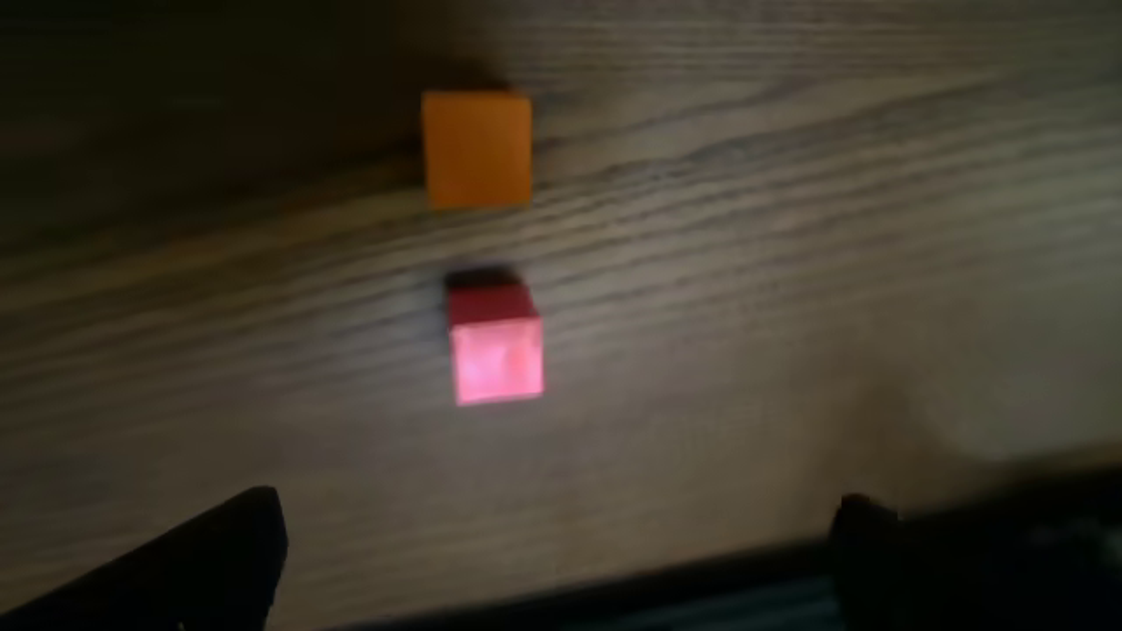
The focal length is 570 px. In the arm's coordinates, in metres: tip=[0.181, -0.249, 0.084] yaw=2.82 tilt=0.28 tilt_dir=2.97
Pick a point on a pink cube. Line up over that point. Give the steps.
Pink cube: at (497, 358)
Where the gripper would land: (495, 345)
Error right in the picture ≈ -0.001 m
Error up in the picture ≈ -0.004 m
Picture right, in the arm's axes = (cos(yaw), sin(yaw)) = (cos(2.82), sin(2.82)) = (-0.949, 0.316)
Picture up, in the arm's axes = (-sin(yaw), cos(yaw)) = (-0.316, -0.949)
Move = error right * picture right + error up * picture up = -0.001 * (-0.949, 0.316) + (-0.004) * (-0.316, -0.949) = (0.002, 0.003) m
New position = tip + move = (0.181, -0.249) + (0.002, 0.003) = (0.183, -0.246) m
Distance to move = sqrt(0.002^2 + 0.003^2) = 0.004 m
Already lined up (within 0.02 m)? 0.004 < 0.02, so yes
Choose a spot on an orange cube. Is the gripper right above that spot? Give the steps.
Orange cube: at (474, 148)
Where the gripper would land: (495, 345)
Error right in the picture ≈ -0.003 m
Error up in the picture ≈ 0.054 m
Picture right, in the arm's axes = (cos(yaw), sin(yaw)) = (cos(2.82), sin(2.82)) = (-0.949, 0.316)
Picture up, in the arm's axes = (-sin(yaw), cos(yaw)) = (-0.316, -0.949)
Move = error right * picture right + error up * picture up = -0.003 * (-0.949, 0.316) + 0.054 * (-0.316, -0.949) = (-0.014, -0.052) m
New position = tip + move = (0.181, -0.249) + (-0.014, -0.052) = (0.167, -0.301) m
Distance to move = sqrt((-0.014)^2 + (-0.052)^2) = 0.054 m
Lined up (within 0.02 m)? 0.054 >= 0.02, so no
